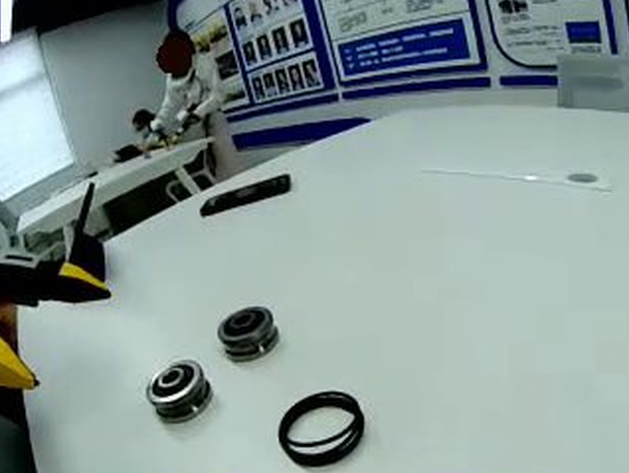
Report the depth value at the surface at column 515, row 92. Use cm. Estimated at 206 centimetres.
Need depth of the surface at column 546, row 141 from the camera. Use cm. About 63 centimetres.
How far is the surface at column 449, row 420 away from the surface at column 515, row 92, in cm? Just about 233 centimetres.
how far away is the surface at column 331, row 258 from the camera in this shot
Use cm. I'd say 40 centimetres.
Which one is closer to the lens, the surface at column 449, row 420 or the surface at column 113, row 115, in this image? The surface at column 449, row 420, by the look of it.
